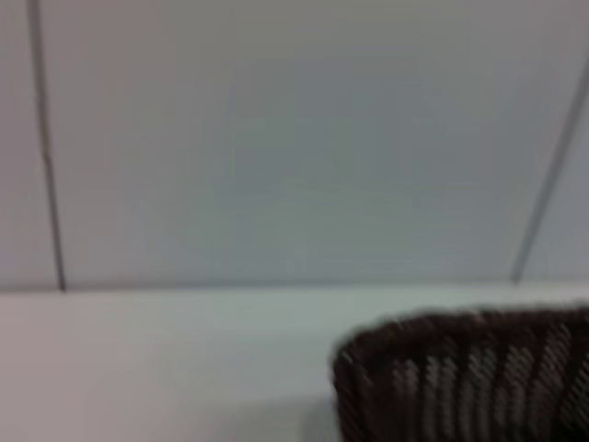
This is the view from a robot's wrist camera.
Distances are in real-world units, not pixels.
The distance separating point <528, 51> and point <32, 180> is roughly 17.4 inches.
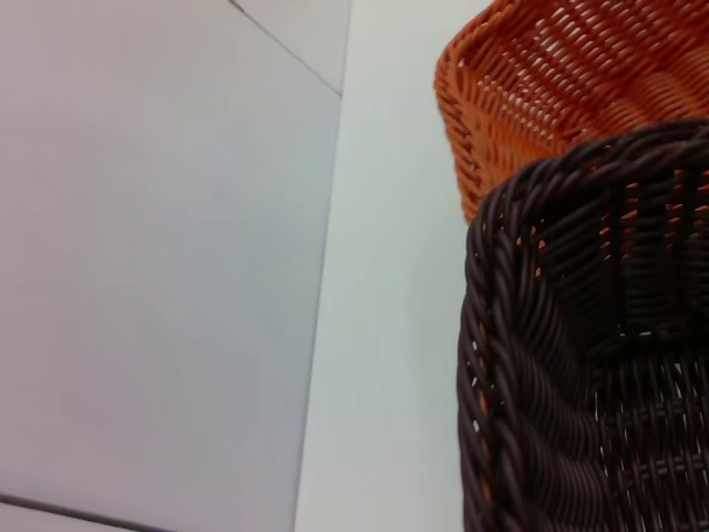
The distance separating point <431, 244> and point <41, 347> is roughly 11.4 inches.
